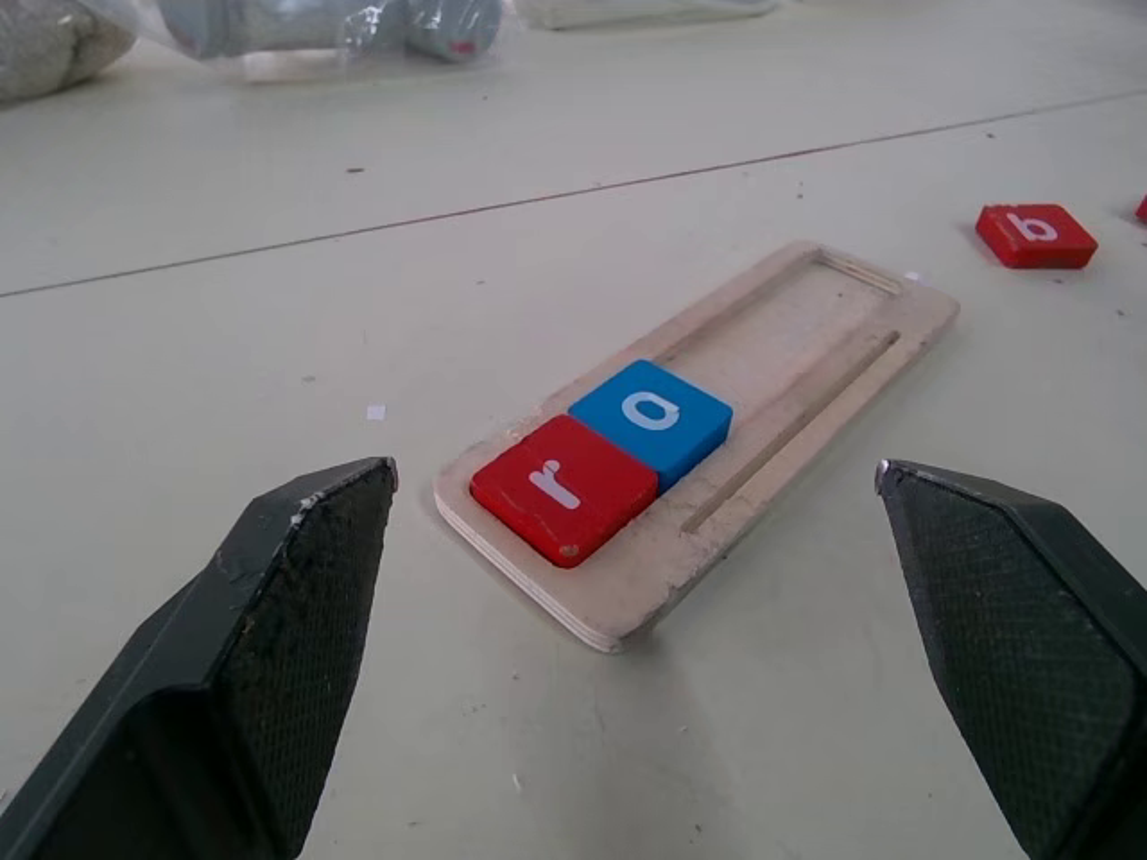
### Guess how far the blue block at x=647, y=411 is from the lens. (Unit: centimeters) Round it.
It's roughly 17 centimeters from the lens.

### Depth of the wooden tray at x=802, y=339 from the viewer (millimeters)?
Maybe 202 millimeters.

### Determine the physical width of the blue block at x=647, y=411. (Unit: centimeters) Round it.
3 centimeters, roughly.

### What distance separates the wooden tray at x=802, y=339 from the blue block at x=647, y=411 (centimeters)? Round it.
6 centimeters or so.

